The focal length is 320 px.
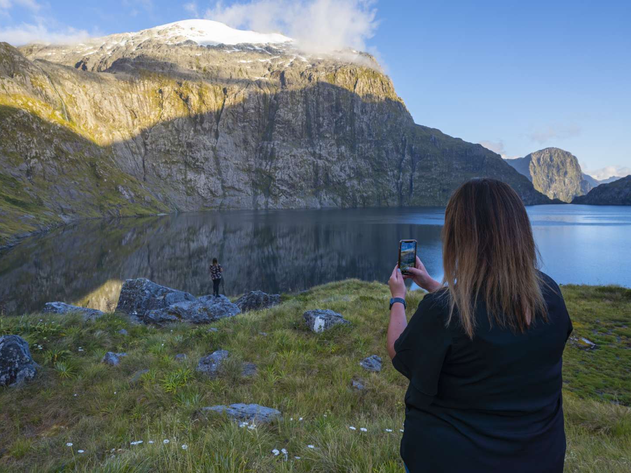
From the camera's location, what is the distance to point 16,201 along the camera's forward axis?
66.5m

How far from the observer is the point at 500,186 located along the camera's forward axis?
227 centimetres

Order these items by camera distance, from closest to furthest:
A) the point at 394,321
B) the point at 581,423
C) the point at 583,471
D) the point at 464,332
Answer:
the point at 464,332, the point at 394,321, the point at 583,471, the point at 581,423

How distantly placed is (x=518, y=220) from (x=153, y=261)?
4376 centimetres

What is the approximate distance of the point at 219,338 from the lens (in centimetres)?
931

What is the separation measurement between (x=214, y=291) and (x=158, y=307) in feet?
17.6

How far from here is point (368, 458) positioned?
3.51m

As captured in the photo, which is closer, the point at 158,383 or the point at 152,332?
the point at 158,383

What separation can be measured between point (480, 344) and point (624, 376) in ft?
34.5

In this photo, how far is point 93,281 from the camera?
30788mm

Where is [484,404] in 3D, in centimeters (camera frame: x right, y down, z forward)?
(100, 99, 192)

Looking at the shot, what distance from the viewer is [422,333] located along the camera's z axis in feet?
6.73

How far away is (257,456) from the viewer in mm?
3660

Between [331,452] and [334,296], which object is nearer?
[331,452]

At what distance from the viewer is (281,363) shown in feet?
24.5

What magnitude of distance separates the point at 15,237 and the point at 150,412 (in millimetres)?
61080

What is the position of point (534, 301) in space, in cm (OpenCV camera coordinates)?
(133, 40, 198)

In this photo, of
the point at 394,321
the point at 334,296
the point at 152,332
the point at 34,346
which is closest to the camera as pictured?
the point at 394,321

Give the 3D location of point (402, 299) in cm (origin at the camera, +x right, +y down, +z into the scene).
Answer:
(71, 52, 266)

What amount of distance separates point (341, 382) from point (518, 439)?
16.7 feet

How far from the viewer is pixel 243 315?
12.2 m

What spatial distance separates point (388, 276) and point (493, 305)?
3717 centimetres

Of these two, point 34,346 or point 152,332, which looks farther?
point 152,332
